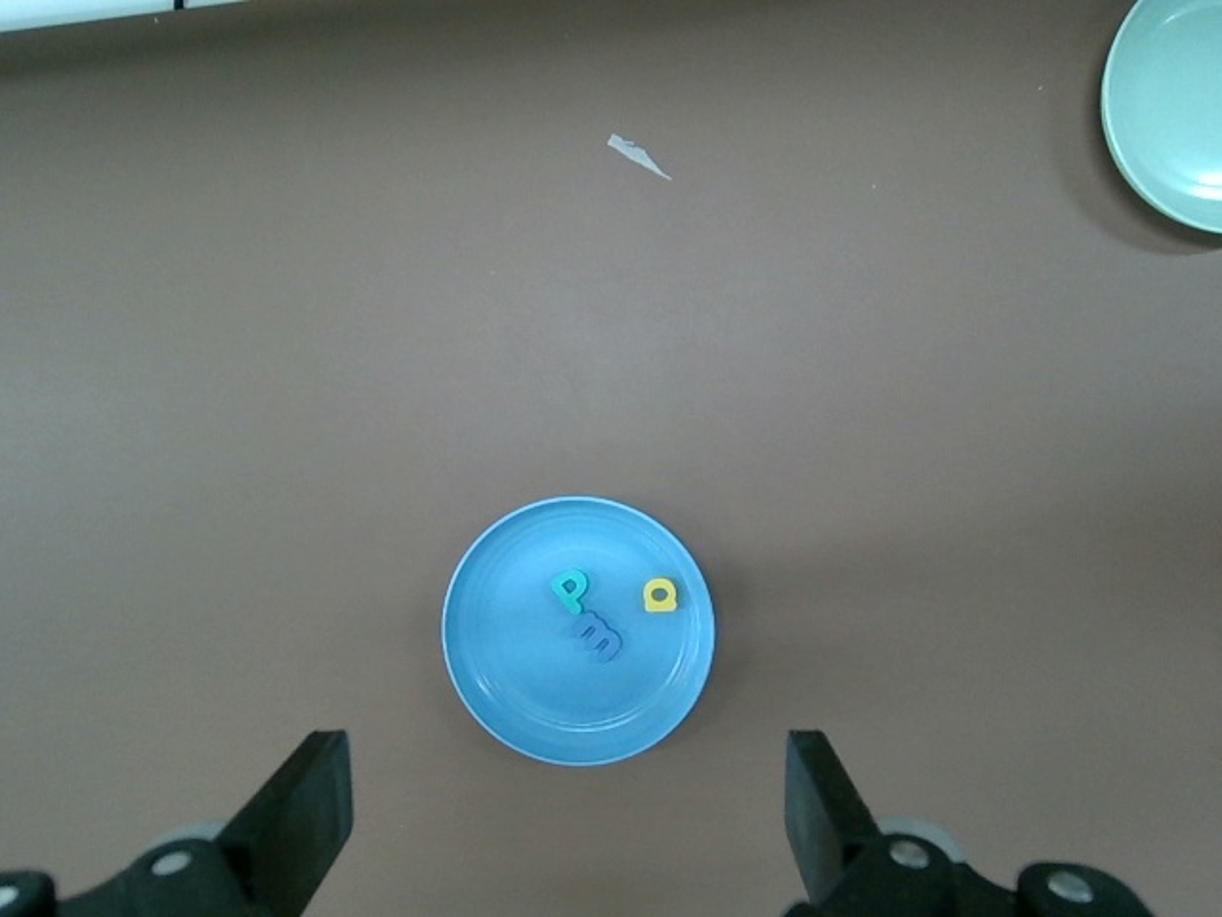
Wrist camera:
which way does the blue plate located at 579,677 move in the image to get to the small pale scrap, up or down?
Up
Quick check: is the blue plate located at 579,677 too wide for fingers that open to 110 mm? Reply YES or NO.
YES
